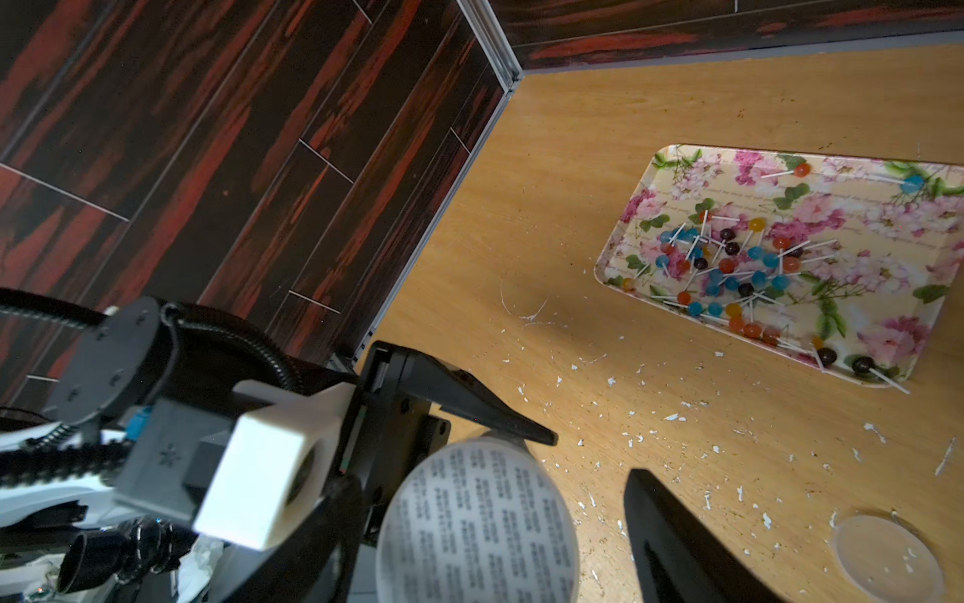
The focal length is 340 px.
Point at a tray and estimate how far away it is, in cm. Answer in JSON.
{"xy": [881, 334], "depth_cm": 30.0}
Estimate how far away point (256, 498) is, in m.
0.09
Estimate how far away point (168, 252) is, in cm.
50.4
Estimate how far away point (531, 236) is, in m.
0.57
